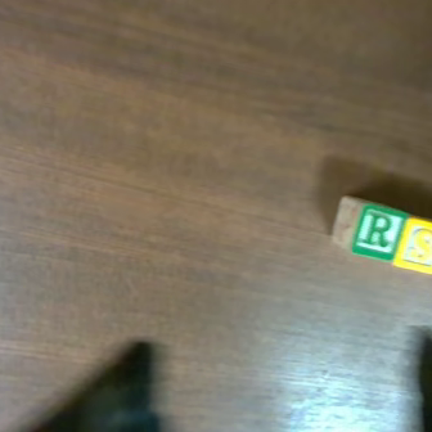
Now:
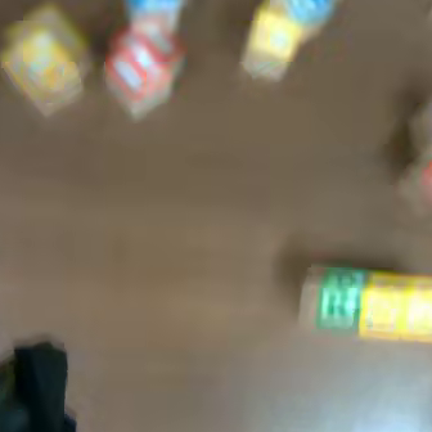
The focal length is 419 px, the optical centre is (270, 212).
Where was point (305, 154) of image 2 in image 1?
[374, 51]
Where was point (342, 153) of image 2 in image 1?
[418, 56]
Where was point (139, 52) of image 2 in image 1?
out of view
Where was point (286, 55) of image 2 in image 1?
out of view
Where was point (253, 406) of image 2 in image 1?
[270, 316]
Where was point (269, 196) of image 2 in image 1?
[323, 96]
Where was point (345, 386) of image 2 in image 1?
[366, 311]
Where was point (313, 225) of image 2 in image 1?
[366, 138]
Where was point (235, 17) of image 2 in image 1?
out of view
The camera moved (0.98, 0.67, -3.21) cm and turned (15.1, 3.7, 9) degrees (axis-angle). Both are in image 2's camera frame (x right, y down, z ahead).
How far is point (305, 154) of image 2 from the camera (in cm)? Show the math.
In image 1: (374, 51)
Lens distortion: small
Corrected for the turn = (374, 51) rotated by (-15.1, -3.7, -9) degrees = (324, 158)
Parallax in x = 324 - 305 = 19 px
Pixels from centre = 324 - 270 = 54 px
Depth = (focal length * move right - pixels from centre * move ahead) / parallax = (419 * 0.98 - 54 * (-3.21)) / 19 = (410.62 - (-173.34)) / 19 = 583.96 / 19 = 30.7 cm
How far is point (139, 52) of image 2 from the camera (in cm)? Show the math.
In image 1: out of view, so can't triangulate
Depth ≈ 25.0 cm
